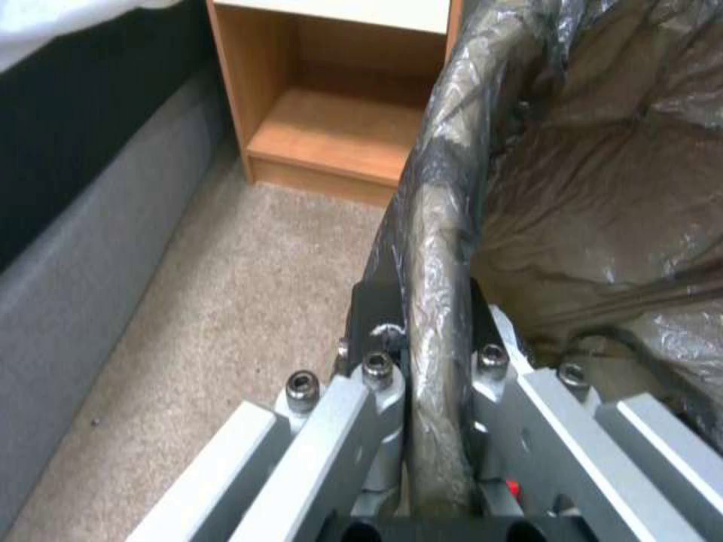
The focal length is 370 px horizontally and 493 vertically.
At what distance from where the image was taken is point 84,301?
1.614 feet

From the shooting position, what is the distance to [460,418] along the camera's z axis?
0.301 ft

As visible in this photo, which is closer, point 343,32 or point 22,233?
point 22,233

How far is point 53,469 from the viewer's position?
47.6 centimetres

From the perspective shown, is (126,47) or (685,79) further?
(126,47)

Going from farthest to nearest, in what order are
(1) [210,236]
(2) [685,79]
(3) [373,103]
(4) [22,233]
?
(3) [373,103], (1) [210,236], (4) [22,233], (2) [685,79]

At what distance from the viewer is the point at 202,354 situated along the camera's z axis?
56.4 centimetres

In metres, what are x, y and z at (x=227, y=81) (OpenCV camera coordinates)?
(-0.231, -0.250, 0.630)

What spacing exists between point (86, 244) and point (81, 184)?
0.059 metres

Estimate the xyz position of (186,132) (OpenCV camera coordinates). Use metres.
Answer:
(-0.315, -0.192, 0.655)

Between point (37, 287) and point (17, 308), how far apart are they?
0.026 metres

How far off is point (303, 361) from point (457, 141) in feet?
1.579

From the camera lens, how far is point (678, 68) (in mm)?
161

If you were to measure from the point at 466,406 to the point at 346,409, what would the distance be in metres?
0.035

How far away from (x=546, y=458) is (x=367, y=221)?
637mm

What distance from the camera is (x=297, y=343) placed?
1.893 ft

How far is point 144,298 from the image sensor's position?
0.610 meters

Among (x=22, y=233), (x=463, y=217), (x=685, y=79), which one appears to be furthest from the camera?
(x=22, y=233)

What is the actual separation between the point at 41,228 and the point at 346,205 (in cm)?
46.3

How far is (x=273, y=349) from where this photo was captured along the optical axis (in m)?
0.571

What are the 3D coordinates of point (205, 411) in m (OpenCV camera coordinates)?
(-0.223, 0.148, 0.522)

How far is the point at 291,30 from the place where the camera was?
0.790 m

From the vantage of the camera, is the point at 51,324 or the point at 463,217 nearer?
the point at 463,217
